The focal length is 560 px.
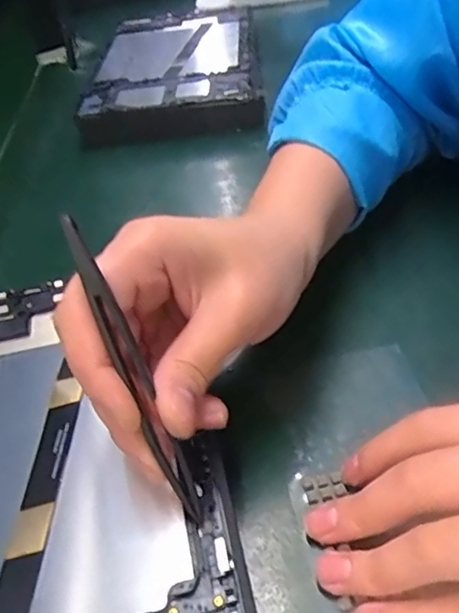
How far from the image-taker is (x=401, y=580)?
6.88 inches

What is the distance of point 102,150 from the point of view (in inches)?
17.58

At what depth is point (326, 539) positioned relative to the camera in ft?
0.660

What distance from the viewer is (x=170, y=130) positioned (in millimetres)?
454

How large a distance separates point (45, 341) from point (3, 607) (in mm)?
122

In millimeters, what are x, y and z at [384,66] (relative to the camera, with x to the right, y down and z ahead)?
(86, -133, 315)

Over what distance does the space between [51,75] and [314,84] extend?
40.5cm

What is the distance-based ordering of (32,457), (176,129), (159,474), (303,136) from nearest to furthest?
(159,474) → (32,457) → (303,136) → (176,129)

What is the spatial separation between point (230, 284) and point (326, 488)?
9.1 cm

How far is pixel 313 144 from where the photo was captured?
291mm

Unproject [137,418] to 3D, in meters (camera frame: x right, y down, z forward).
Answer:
(-0.030, 0.036, 0.179)

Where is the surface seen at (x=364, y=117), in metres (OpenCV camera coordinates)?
(0.073, -0.102, 0.306)

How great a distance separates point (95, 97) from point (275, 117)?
0.201 m

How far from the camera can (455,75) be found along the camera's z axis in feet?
1.006

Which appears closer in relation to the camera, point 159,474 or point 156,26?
point 159,474

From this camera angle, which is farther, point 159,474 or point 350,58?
point 350,58

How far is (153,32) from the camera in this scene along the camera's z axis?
59.9 centimetres

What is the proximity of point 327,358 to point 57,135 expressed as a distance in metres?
0.366

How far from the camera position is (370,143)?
29.9 cm

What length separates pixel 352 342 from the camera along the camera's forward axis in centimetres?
27.6

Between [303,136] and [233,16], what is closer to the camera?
[303,136]

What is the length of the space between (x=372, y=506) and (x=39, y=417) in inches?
5.65

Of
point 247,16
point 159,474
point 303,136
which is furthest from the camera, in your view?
point 247,16
